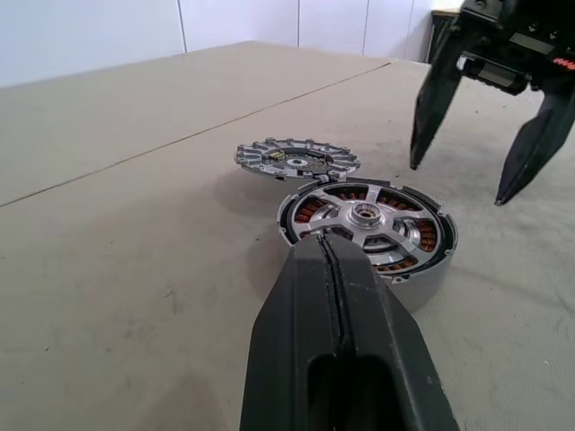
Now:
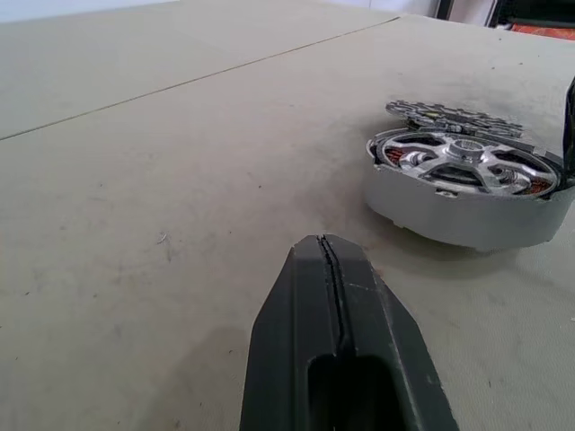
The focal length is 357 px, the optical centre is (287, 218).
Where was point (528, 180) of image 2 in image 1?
moved
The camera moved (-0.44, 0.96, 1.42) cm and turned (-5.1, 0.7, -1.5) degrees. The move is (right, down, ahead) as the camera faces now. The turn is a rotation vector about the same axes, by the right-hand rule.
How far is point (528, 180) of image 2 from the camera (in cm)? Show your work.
Match in image 1: it moved, so can't triangulate
Depth: about 14.5 cm
